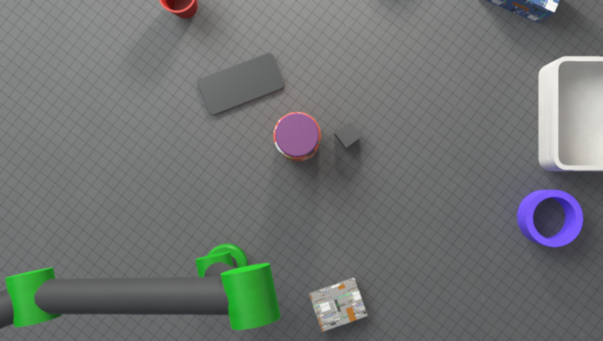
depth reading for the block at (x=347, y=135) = 1.17 meters
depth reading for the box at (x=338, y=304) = 1.17 meters
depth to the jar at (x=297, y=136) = 1.07 meters
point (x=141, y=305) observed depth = 0.77 meters
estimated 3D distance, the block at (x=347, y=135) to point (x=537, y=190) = 0.36 meters
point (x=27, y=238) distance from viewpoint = 1.20 meters
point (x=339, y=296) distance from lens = 1.17 meters
